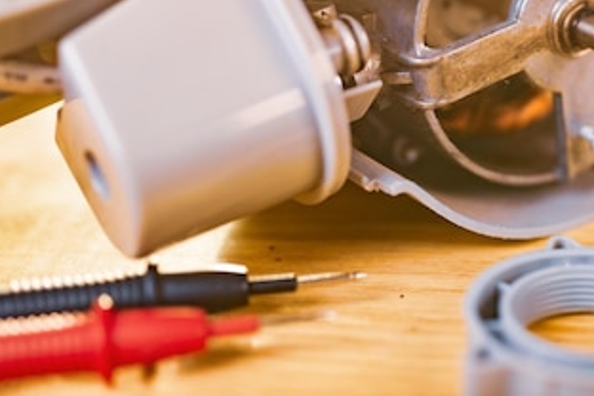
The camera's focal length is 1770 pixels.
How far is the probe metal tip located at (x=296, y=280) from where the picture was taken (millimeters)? The probe metal tip located at (x=296, y=280) sits about 360 mm away.
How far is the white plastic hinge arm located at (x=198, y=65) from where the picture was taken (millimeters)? The white plastic hinge arm located at (x=198, y=65) sits about 336 mm away.
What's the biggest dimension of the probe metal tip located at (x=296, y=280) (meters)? It's about 0.024 m long.
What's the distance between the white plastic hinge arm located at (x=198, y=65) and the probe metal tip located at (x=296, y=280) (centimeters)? 5.3 cm or so.
